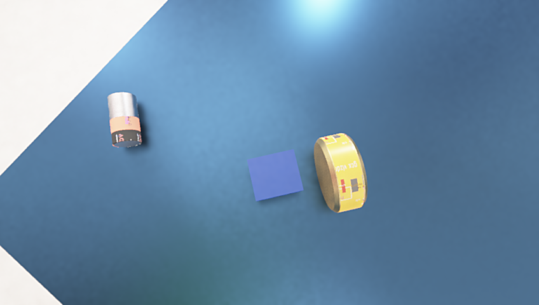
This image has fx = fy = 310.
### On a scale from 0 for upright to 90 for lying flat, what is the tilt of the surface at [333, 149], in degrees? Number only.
58

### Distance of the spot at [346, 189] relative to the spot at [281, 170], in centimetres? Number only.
7.7

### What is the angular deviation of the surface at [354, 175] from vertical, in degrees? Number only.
78

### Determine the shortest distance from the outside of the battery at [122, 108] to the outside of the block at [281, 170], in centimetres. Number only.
13.6

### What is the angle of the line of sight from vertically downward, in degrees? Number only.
9

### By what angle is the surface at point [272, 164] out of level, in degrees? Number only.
0

